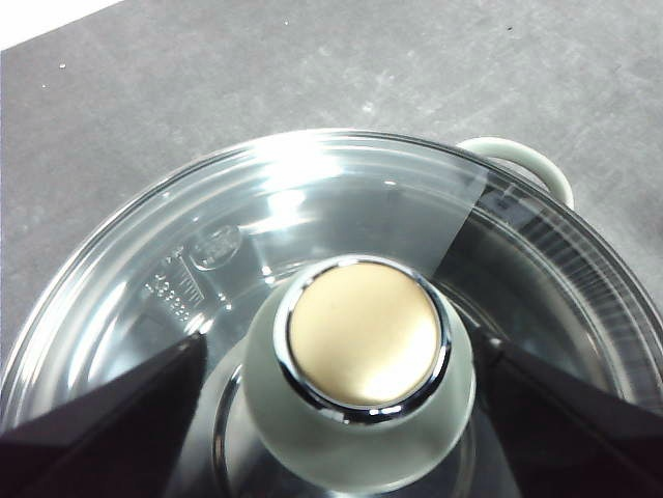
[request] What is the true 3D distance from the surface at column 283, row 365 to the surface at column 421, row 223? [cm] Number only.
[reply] 13.4
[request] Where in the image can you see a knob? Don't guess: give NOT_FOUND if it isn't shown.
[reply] column 363, row 362
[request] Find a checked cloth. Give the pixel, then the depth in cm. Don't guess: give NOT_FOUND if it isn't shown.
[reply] NOT_FOUND
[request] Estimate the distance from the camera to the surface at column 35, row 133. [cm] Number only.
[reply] 40.7
